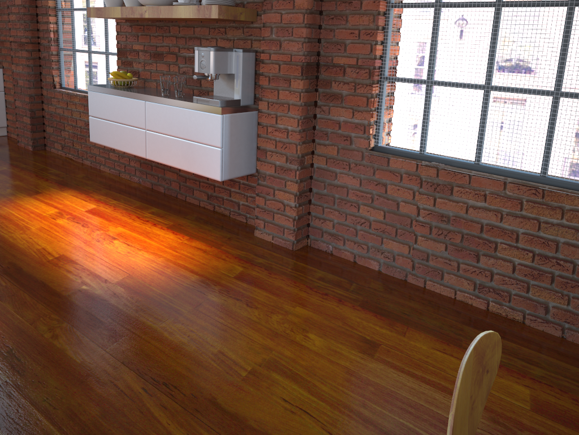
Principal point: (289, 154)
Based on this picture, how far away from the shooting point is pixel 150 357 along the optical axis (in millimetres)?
2034

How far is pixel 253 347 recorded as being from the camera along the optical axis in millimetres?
2130

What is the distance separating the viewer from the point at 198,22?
3.63m

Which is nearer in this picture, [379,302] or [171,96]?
[379,302]

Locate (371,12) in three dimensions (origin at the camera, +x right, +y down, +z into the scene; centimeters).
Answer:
(45, -78, 272)

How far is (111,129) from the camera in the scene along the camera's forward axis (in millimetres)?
3956

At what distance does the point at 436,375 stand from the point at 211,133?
6.24ft

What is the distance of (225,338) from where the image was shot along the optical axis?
2186 mm

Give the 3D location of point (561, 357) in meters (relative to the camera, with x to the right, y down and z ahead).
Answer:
(1.18, 0.88, 2.16)

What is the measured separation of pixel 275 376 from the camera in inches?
76.7

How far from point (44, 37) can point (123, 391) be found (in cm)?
443

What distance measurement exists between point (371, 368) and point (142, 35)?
3165 mm

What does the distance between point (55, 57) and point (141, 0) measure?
2.20m

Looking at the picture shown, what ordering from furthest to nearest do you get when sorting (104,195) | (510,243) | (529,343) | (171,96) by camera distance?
(104,195) > (171,96) > (510,243) > (529,343)

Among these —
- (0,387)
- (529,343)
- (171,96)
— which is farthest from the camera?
(171,96)

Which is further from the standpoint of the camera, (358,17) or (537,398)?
(358,17)

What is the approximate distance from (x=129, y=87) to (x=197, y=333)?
7.96 ft

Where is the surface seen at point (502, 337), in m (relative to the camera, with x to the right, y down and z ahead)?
(0.98, 0.84, 2.30)

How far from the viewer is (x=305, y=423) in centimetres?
172

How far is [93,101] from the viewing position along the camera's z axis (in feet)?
13.4

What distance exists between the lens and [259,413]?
5.75 ft

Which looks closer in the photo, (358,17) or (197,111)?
(358,17)

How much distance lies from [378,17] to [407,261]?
1.35 meters
